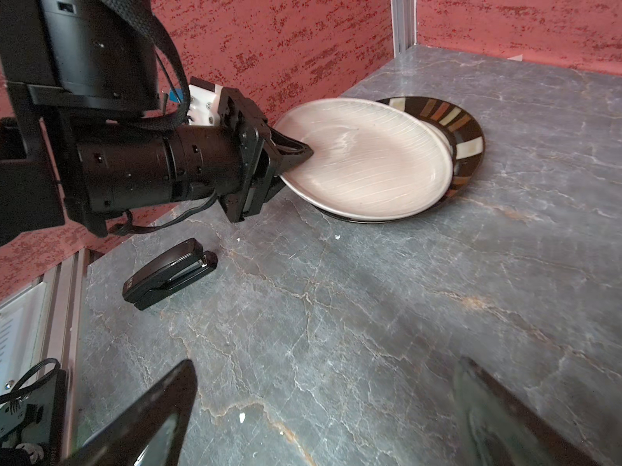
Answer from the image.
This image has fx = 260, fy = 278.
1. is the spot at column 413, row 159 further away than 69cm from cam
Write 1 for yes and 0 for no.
0
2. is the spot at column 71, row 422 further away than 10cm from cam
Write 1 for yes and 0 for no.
1
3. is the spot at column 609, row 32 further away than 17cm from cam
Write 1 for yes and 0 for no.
1
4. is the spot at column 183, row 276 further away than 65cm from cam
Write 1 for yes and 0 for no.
0
